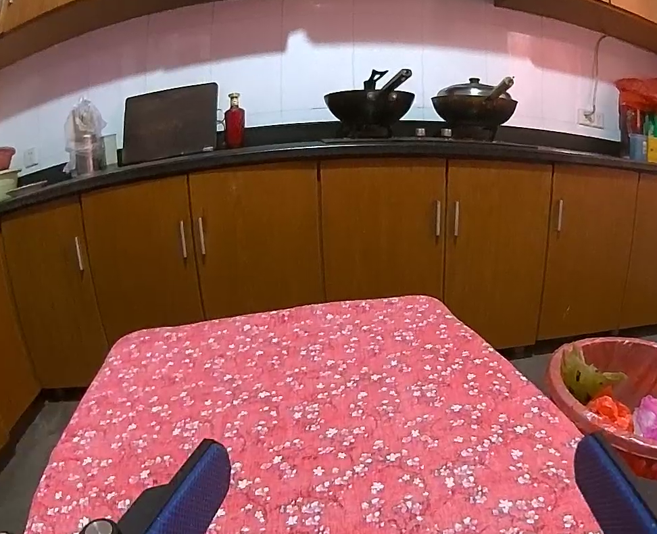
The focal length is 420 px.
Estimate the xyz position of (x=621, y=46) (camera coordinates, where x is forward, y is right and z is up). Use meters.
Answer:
(1.605, 1.475, 1.271)

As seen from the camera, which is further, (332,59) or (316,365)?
(332,59)

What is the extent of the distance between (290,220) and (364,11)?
3.460ft

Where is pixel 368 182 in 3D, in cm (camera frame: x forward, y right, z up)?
(119.7, 11.2, 24.6)

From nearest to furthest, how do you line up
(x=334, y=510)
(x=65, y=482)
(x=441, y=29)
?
(x=334, y=510) < (x=65, y=482) < (x=441, y=29)

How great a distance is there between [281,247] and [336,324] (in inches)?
25.07

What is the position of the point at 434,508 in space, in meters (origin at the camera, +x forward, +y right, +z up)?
(0.272, 0.076, -0.184)

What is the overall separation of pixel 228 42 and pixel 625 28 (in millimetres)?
1844

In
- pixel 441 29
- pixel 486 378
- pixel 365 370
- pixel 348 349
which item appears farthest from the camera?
pixel 441 29

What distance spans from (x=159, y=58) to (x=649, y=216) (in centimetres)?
212.6

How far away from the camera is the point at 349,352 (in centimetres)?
53.9

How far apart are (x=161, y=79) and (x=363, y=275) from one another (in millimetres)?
1243

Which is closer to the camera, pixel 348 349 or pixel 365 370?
pixel 365 370

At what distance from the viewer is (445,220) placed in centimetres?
123.9

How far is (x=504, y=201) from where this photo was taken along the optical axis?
48.57 inches

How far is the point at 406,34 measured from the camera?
159.4 cm

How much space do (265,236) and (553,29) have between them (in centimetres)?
169.4

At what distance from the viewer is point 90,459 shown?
34.7cm

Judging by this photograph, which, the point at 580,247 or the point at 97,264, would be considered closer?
the point at 97,264

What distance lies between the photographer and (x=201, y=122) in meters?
1.601

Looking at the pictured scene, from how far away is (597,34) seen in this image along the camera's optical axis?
1591 mm

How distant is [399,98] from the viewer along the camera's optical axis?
4.230ft

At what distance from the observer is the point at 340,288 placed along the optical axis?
4.180 feet
